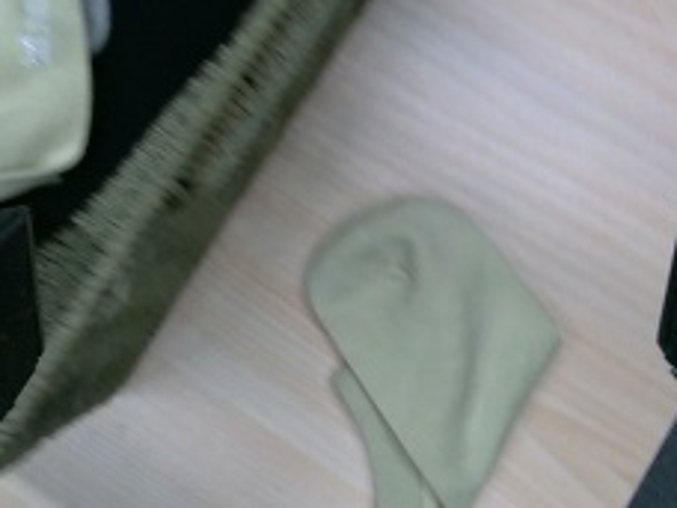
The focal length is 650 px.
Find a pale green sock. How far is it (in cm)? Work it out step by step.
Position in the image: (429, 349)
Opposite edges: (392, 200), (486, 482)
Size in pixels = sqrt((486 - 392)**2 + (482 - 200)**2) = 297 px
Physical size ~ 12.1 cm
Depth = focal length * physical size / size in pixels = 650 * 12.1 / 297 = 26.5 cm
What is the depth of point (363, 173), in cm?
27.6
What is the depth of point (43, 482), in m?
0.267
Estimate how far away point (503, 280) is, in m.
0.269
